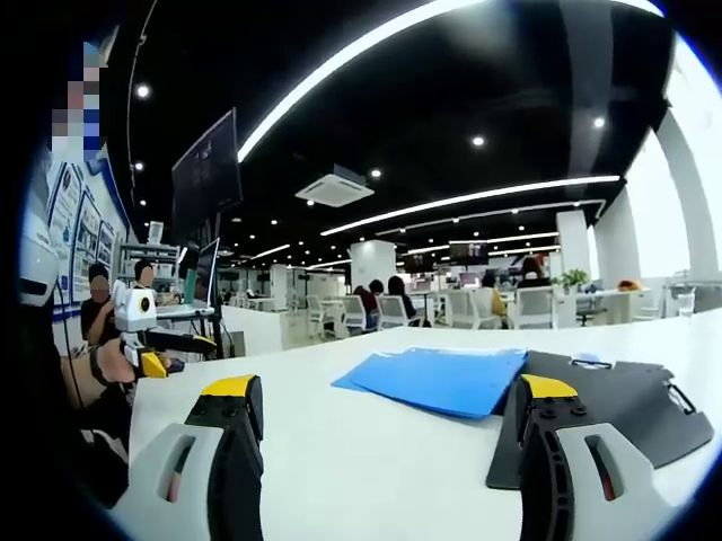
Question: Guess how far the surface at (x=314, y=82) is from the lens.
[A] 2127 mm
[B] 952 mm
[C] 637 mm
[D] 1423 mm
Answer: [D] 1423 mm

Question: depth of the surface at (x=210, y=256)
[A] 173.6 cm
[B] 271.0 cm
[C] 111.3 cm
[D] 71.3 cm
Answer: [D] 71.3 cm

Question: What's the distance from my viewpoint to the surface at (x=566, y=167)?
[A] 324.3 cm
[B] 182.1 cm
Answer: [A] 324.3 cm

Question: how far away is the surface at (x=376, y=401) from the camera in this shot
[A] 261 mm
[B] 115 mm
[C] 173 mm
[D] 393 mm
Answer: [D] 393 mm

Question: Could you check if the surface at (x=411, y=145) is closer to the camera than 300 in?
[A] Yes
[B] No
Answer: [A] Yes

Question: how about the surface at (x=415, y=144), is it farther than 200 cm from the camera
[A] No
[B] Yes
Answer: [B] Yes

